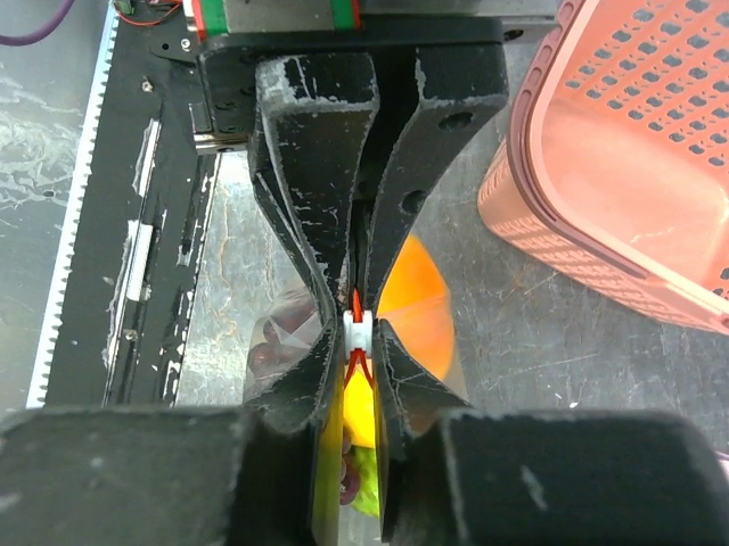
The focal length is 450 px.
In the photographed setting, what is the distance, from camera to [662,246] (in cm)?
42.6

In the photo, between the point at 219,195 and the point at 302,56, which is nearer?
the point at 302,56

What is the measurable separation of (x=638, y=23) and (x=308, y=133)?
35.0 cm

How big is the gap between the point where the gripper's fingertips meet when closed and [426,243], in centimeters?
28.0

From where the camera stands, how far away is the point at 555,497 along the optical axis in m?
0.030

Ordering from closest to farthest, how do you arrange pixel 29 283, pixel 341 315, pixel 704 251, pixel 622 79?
pixel 341 315
pixel 622 79
pixel 29 283
pixel 704 251

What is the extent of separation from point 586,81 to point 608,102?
3.5 cm

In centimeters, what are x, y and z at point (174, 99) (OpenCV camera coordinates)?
(-17.7, -16.3, 41.1)

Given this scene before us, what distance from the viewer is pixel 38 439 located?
0.033m

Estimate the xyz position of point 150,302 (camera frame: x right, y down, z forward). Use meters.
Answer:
(-0.195, 0.025, 0.405)

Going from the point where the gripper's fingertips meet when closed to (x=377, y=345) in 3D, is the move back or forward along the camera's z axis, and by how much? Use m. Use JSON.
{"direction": "back", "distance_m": 0.030}

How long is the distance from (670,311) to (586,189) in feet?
0.462

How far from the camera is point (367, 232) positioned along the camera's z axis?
0.130 metres

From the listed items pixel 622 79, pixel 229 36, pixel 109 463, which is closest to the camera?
pixel 109 463

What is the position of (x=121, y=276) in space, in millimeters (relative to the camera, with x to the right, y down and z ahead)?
(-221, 2, 402)

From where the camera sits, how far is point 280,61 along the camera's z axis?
0.259 feet

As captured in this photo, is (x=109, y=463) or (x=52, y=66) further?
(x=52, y=66)

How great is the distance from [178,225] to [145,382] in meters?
0.146

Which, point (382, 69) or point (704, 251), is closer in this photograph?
point (382, 69)

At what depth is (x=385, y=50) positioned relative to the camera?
0.085m

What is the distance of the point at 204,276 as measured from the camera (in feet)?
1.341

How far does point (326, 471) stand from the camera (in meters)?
0.069

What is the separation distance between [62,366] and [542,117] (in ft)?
1.425

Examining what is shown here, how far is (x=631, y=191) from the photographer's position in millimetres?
427

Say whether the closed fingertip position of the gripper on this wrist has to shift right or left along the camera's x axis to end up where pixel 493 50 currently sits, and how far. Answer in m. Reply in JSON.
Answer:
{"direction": "right", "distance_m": 0.028}

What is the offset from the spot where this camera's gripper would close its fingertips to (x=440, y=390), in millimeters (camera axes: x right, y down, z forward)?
(17, 6, -62)

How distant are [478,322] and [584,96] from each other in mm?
231
